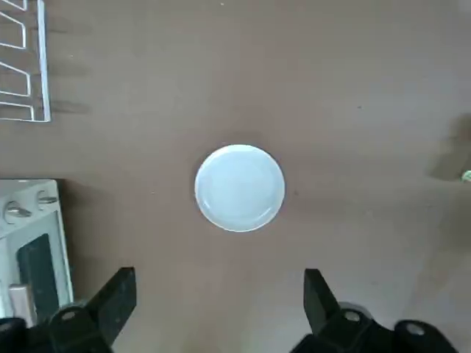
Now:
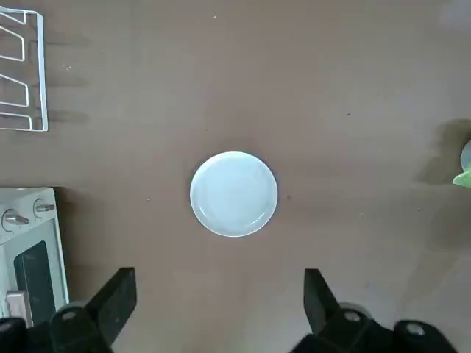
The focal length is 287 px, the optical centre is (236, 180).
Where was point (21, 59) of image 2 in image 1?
[22, 47]
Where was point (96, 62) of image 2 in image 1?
[99, 51]
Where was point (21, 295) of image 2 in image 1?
[24, 288]
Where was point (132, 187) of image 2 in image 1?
[136, 180]
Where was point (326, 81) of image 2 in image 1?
[336, 73]
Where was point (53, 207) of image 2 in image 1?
[55, 199]
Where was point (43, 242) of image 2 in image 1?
[46, 235]
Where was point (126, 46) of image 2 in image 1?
[130, 35]
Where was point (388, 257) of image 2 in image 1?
[395, 254]
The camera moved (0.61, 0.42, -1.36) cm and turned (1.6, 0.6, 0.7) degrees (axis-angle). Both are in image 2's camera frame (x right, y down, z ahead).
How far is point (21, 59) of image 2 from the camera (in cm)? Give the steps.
Match in image 1: (22, 47)
Lens distortion: small
Corrected for the turn = (22, 47) rotated by (-1.6, -0.6, -0.7) degrees = (18, 58)
Disparity in x = 18 - 21 = -3 px, too small to triangulate
Estimated depth: about 57.0 cm
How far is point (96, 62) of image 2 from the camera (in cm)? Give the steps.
Match in image 1: (99, 51)
Lens distortion: small
Corrected for the turn = (99, 51) rotated by (-1.6, -0.6, -0.7) degrees = (95, 62)
Disparity in x = 95 - 96 = -1 px, too small to triangulate
Estimated depth: about 57.5 cm
